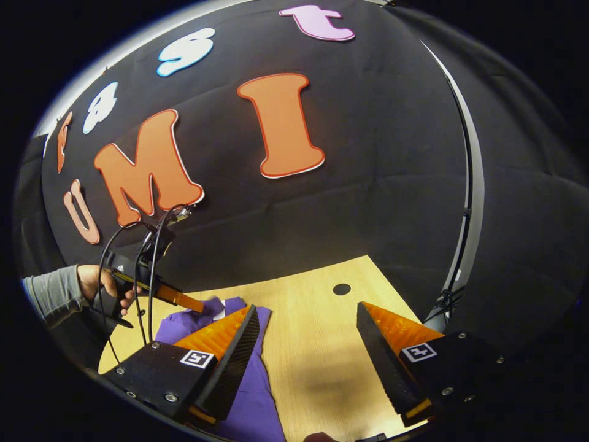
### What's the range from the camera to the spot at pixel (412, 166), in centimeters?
49.4 centimeters

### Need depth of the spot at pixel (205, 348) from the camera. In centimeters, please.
8.0 centimeters

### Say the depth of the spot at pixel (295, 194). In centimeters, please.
51.5 centimeters

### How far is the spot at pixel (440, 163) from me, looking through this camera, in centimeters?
48.5 centimeters

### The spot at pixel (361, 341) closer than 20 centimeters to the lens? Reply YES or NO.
NO

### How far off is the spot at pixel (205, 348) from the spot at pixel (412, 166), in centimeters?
63.6 centimeters

